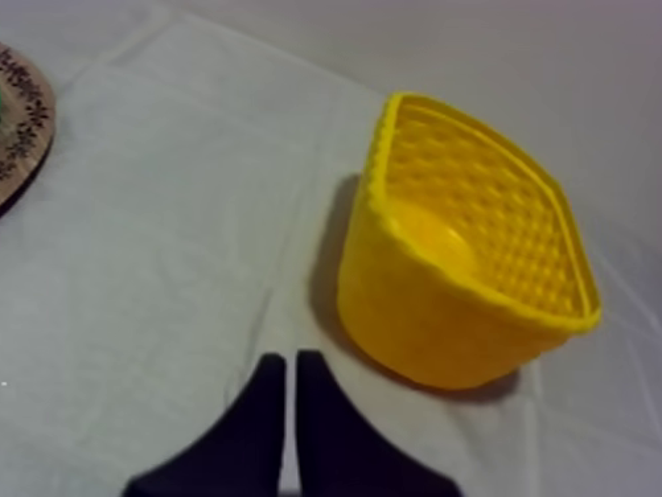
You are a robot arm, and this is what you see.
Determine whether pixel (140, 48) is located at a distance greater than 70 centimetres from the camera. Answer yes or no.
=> No
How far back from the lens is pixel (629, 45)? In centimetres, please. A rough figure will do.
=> About 54 centimetres
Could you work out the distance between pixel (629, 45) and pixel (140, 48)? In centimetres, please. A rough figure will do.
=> About 59 centimetres
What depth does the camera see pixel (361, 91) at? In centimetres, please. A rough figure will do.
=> About 61 centimetres
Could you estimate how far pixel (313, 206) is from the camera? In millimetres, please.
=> About 425 millimetres
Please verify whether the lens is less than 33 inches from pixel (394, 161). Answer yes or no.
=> Yes
